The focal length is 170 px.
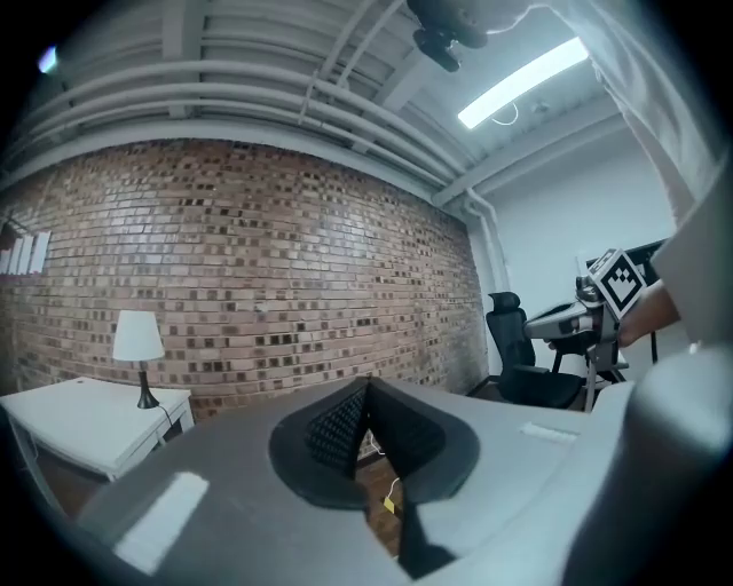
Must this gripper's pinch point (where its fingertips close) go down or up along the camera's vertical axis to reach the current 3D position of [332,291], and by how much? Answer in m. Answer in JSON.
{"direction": "up", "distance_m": 0.052}

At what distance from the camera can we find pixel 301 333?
92.2 centimetres

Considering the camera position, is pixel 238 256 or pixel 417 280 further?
pixel 417 280

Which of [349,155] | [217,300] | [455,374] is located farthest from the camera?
[455,374]

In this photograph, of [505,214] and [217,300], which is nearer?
[217,300]

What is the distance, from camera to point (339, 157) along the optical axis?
4.336 feet

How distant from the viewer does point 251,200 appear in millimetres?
883

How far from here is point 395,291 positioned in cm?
134.5

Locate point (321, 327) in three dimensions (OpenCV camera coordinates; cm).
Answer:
(-26.0, 21.8, 98.7)

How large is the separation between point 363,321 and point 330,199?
3.016 ft

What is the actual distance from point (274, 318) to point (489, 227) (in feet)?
8.599

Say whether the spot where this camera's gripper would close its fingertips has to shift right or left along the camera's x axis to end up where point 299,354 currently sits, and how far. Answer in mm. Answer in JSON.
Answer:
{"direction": "left", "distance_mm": 373}

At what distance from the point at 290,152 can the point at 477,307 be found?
8.675ft

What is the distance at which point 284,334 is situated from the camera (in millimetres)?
872

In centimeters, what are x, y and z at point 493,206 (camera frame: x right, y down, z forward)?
(165.7, -110.1, 181.7)

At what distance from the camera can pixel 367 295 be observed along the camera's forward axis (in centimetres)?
119.8

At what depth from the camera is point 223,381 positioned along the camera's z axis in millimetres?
658

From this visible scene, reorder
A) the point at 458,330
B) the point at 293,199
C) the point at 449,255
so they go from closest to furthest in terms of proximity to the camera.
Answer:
1. the point at 293,199
2. the point at 458,330
3. the point at 449,255

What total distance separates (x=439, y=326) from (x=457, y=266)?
87.7 cm

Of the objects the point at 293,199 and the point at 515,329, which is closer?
the point at 293,199

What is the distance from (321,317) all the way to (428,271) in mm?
1134

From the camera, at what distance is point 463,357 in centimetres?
170.1

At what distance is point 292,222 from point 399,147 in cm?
120.4

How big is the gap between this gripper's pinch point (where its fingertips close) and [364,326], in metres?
1.046

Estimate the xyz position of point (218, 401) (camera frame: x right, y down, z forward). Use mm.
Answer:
(-735, 552, 617)

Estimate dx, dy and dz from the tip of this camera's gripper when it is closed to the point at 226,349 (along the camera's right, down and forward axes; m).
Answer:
(-0.701, 0.239, 0.590)

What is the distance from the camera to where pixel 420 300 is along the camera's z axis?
1482mm
